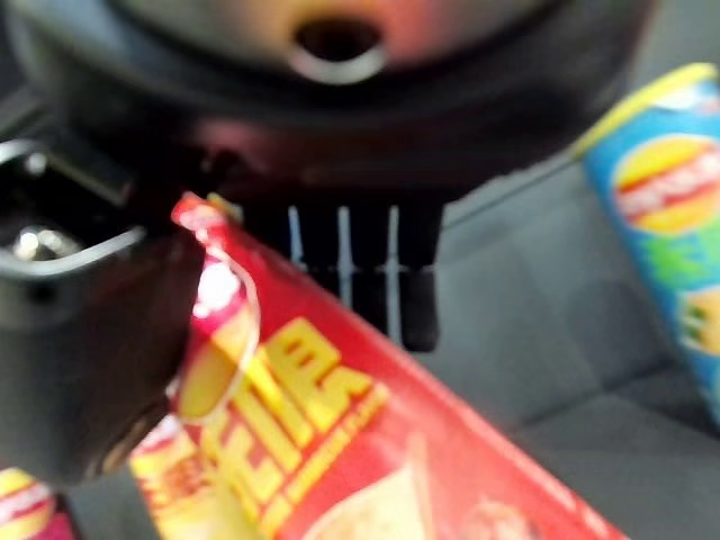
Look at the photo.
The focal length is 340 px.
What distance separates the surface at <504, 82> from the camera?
Roughly 0.051 metres
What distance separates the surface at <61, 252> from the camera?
Roughly 0.062 metres
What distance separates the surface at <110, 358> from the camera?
Roughly 0.073 metres
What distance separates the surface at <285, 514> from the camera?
Roughly 0.078 metres
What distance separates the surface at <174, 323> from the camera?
Roughly 0.085 metres
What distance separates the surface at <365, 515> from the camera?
Roughly 0.074 metres
